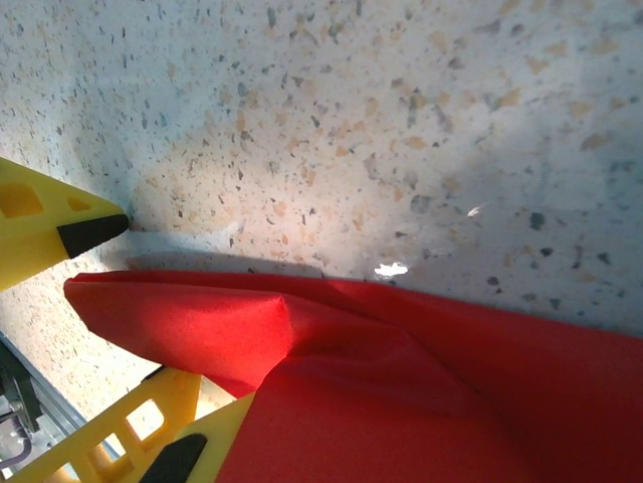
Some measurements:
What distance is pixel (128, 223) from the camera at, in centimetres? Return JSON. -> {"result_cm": 13.1}
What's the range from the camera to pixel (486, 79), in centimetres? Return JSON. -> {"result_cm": 5.4}
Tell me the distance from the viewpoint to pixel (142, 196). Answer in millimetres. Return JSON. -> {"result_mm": 123}
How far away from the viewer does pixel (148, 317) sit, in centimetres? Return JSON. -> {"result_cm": 11.3}
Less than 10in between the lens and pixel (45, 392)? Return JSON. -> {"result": false}
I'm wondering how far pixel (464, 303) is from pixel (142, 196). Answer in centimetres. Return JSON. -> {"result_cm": 10.2}
